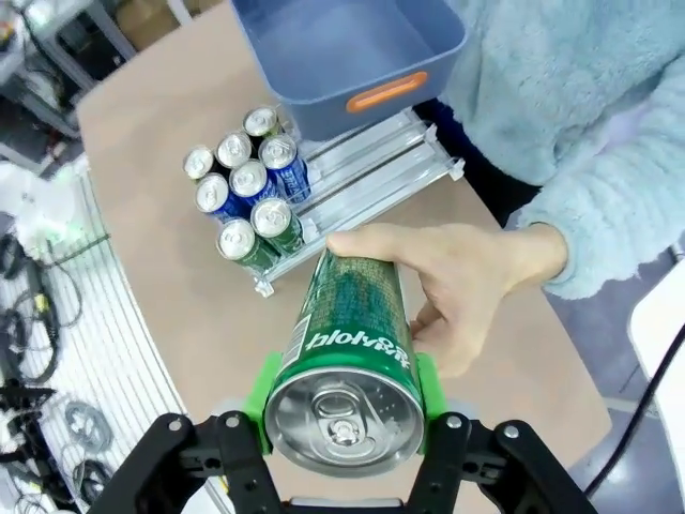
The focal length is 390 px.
[request] Checking: how far is the spot at pixel column 293, row 310 from my camera right now?
A. 59.4 cm B. 35.6 cm
[reply] A
[request] From the camera's point of view, which is nearer: the spot at pixel column 17, row 380 or the spot at pixel column 243, row 376?
A. the spot at pixel column 243, row 376 B. the spot at pixel column 17, row 380
[reply] A
[request] Distance of the spot at pixel column 560, row 248 from the lens?
A. 25.5 cm B. 13.1 cm
[reply] A
[request] With the spot at pixel column 423, row 390 as zero, what's the depth of the spot at pixel column 617, row 207?
A. 3.1 cm B. 13.3 cm C. 5.0 cm D. 8.2 cm
[reply] B
[request] Can you tell how far the spot at pixel column 534, row 246 is from the camera?
A. 37.9 cm B. 57.9 cm C. 24.8 cm
[reply] C
